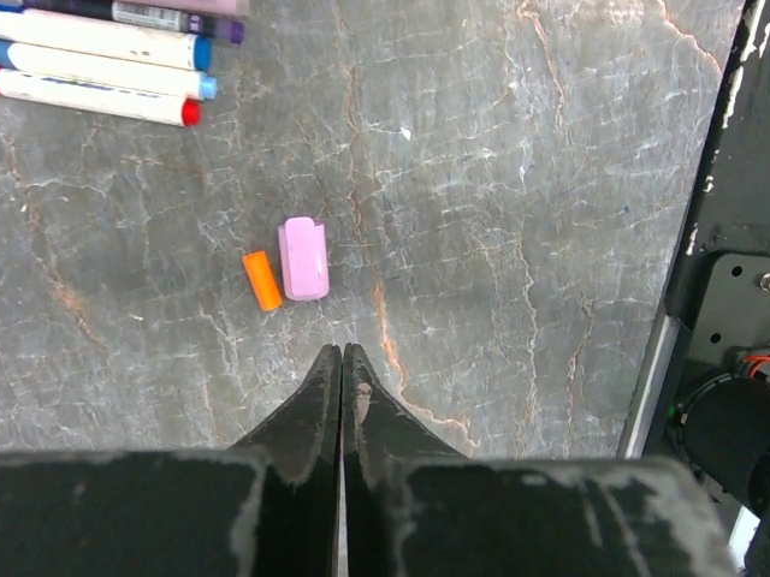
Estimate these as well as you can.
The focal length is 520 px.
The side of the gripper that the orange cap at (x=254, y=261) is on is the left.
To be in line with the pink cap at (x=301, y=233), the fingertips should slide 0.021 metres left.
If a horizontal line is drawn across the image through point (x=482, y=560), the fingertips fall above it.
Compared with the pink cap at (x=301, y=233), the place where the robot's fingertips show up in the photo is lower.
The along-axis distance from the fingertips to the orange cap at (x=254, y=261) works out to 0.104 metres.
